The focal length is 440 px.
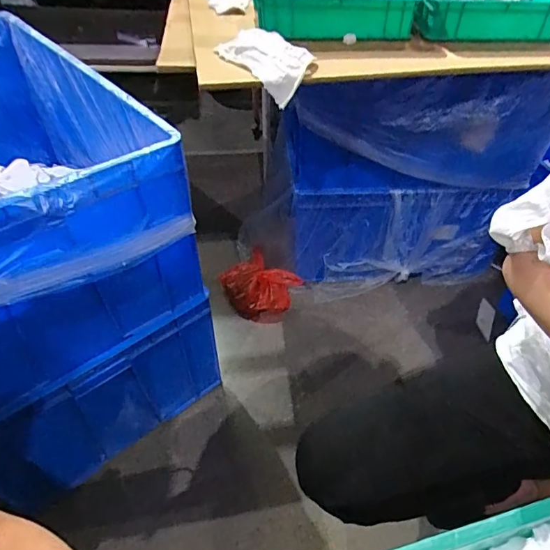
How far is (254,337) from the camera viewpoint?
4.408ft

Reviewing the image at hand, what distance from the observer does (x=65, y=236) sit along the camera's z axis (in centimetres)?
65.4

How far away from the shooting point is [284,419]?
1165 mm

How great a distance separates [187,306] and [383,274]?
71.3 centimetres

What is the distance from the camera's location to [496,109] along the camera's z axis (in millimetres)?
972

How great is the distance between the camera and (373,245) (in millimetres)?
1337

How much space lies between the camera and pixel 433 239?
4.328ft

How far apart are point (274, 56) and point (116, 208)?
408 millimetres

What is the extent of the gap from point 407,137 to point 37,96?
2.730ft

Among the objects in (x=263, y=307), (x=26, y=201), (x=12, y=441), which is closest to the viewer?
(x=26, y=201)

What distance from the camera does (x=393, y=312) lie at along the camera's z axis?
4.498ft

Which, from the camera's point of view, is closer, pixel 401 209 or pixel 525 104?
pixel 525 104

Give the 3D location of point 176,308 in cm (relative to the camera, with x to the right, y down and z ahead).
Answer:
(-20.2, 7.1, 94.0)

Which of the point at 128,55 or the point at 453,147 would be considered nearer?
the point at 453,147

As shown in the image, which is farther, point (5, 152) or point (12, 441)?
point (5, 152)

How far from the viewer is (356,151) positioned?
110.7cm

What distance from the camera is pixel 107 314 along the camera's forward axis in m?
0.813

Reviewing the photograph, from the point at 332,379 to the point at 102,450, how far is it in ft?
1.973

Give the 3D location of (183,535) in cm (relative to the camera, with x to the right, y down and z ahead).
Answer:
(-19.9, 57.3, 96.7)

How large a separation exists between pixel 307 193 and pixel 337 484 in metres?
0.844

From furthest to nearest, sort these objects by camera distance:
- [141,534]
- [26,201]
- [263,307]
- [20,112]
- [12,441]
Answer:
[263,307], [20,112], [141,534], [12,441], [26,201]

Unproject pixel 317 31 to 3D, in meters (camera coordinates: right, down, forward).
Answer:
(0.092, -0.510, 0.949)

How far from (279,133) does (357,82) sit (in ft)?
2.346
